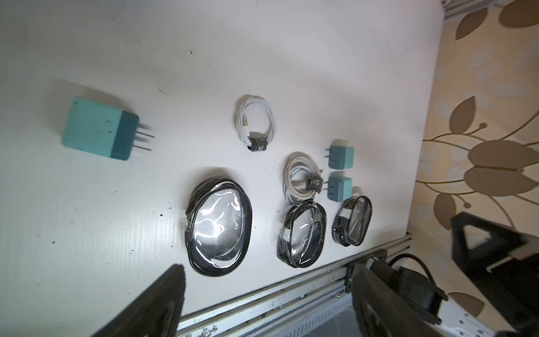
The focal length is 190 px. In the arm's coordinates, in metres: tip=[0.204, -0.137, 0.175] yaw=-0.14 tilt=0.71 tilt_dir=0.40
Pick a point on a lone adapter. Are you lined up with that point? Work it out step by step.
Lone adapter: at (98, 130)
Spot straight below the gripper: (190, 199)
Error right in the image ≈ -0.072 m
Error up in the image ≈ 0.072 m
Image right, in the arm's axes = (cos(yaw), sin(yaw)) = (cos(-0.14), sin(-0.14)) = (0.990, -0.140)
Image up, in the arm's axes = (-sin(yaw), cos(yaw)) = (0.140, 0.990)
Move = error right × image right + error up × image up = -0.072 × (0.990, -0.140) + 0.072 × (0.140, 0.990) = (-0.061, 0.081) m
New position = tip + move = (0.204, -0.137) + (-0.061, 0.081) = (0.143, -0.056) m
Distance to move = √((-0.061)² + 0.081²) = 0.101 m
Lined up (within 0.02 m)? 0.101 ≥ 0.02, so no
